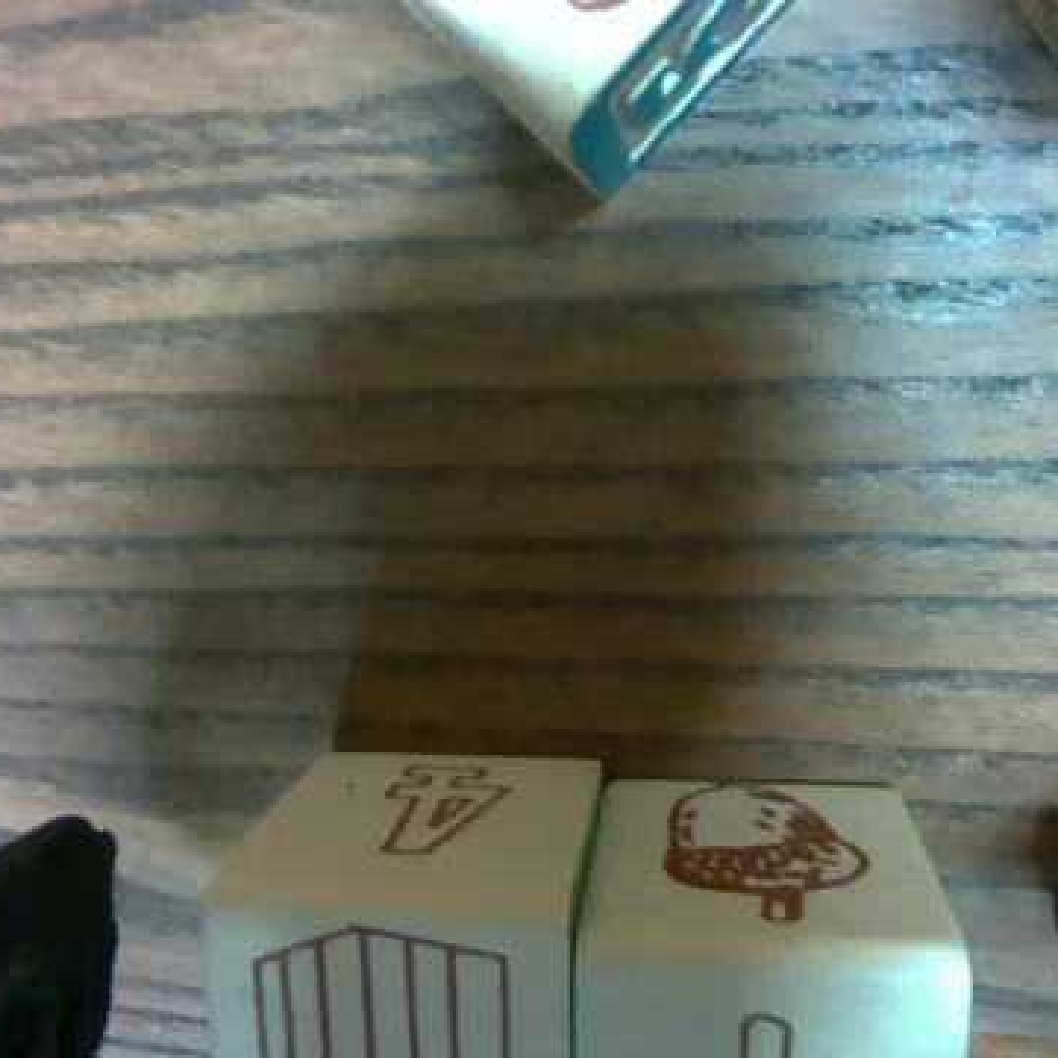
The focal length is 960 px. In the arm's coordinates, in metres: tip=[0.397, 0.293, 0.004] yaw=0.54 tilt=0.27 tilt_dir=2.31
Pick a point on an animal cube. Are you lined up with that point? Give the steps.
Animal cube: at (389, 900)
Going straight down, the gripper lands at: (609, 875)
Error right in the image: about -0.016 m
Error up in the image: about 0.008 m (measured in the arm's xy plane; from this camera angle, the point appears below the landing spot)
Image right, in the arm's axes = (cos(yaw), sin(yaw)) = (cos(0.54), sin(0.54)) = (0.858, 0.514)
Image up, in the arm's axes = (-sin(yaw), cos(yaw)) = (-0.514, 0.858)
Move = error right * image right + error up * image up = -0.016 * (0.858, 0.514) + 0.008 * (-0.514, 0.858) = (-0.018, -0.001) m
Goal = tip + move = (0.397, 0.293) + (-0.018, -0.001) = (0.379, 0.292) m
Length of the move = sqrt((-0.018)^2 + (-0.001)^2) = 0.018 m
Lined up (within 0.02 m)? 0.018 < 0.02, so yes
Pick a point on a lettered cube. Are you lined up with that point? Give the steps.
Lettered cube: at (598, 69)
Going straight down, the gripper lands at: (609, 875)
Error right in the image: about 0.000 m
Error up in the image: about 0.069 m
Image right, in the arm's axes = (cos(yaw), sin(yaw)) = (cos(0.54), sin(0.54)) = (0.858, 0.514)
Image up, in the arm's axes = (-sin(yaw), cos(yaw)) = (-0.514, 0.858)
Move = error right * image right + error up * image up = 0.000 * (0.858, 0.514) + 0.069 * (-0.514, 0.858) = (-0.035, 0.059) m
Goal = tip + move = (0.397, 0.293) + (-0.035, 0.059) = (0.362, 0.352) m
Length of the move = sqrt((-0.035)^2 + 0.059^2) = 0.069 m
Lined up (within 0.02 m)? 0.069 >= 0.02, so no
